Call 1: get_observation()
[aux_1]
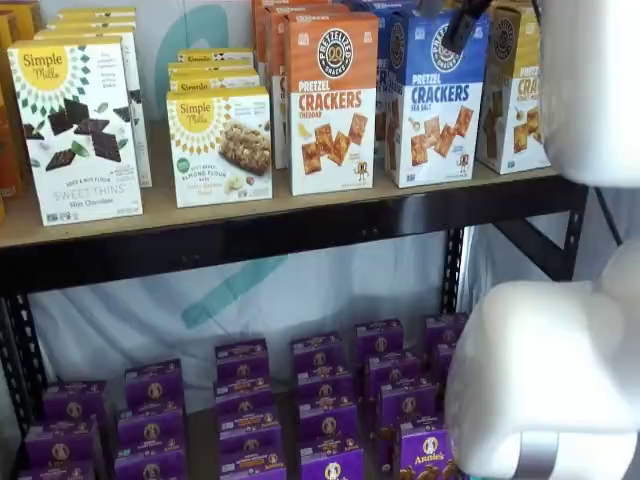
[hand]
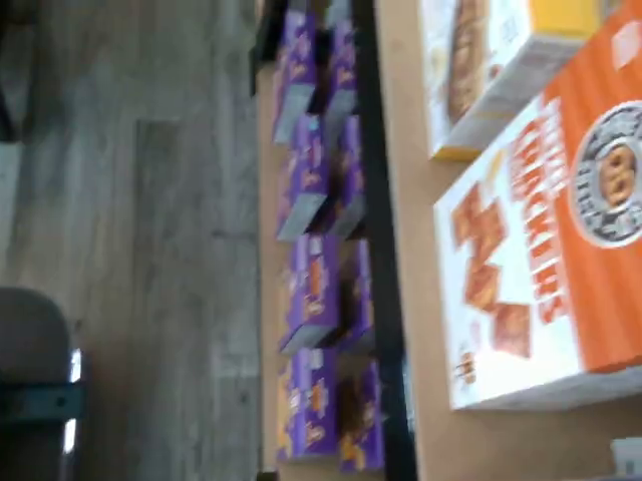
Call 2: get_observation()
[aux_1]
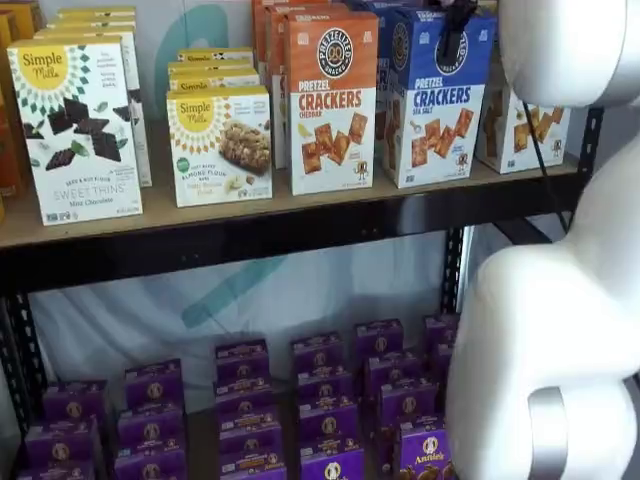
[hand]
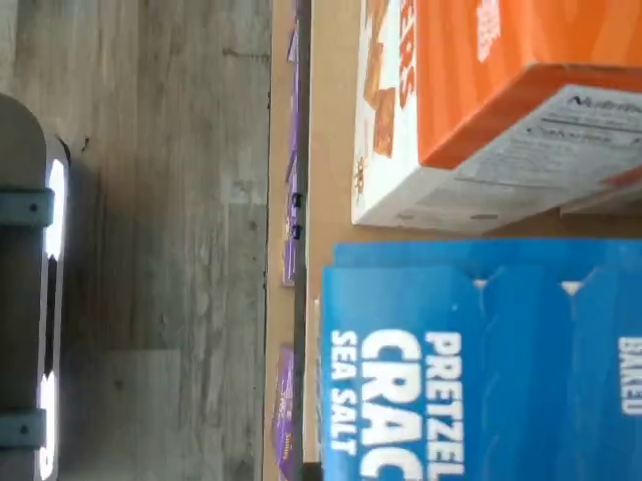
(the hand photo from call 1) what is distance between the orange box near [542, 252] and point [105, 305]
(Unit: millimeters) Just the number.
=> 913
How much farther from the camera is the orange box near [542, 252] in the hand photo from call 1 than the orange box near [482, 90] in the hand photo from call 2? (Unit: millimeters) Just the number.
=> 143
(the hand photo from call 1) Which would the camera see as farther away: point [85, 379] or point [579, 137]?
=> point [85, 379]
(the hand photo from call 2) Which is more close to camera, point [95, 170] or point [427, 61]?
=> point [427, 61]
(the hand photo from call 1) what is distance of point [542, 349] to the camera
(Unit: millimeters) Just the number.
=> 284
